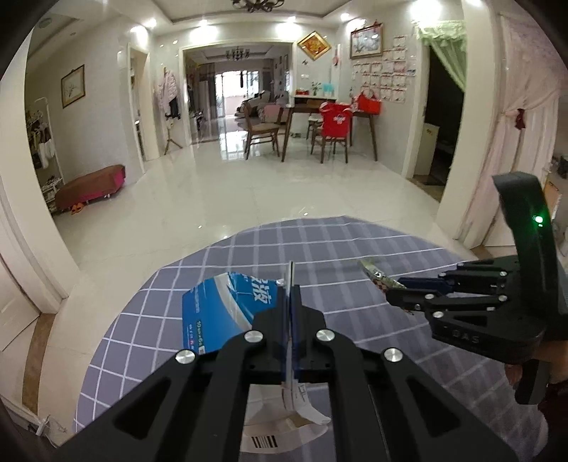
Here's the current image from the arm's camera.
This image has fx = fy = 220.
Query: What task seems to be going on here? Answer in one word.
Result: Grasping
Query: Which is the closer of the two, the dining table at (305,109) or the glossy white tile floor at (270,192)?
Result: the glossy white tile floor
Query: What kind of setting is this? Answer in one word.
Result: Home
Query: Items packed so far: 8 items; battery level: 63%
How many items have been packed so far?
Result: 8 items
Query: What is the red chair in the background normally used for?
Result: It is normally used for sitting on.
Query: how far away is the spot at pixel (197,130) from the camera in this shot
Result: approximately 3.89 m
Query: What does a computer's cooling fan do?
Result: It moves air through the computer to keep its parts from overheating.
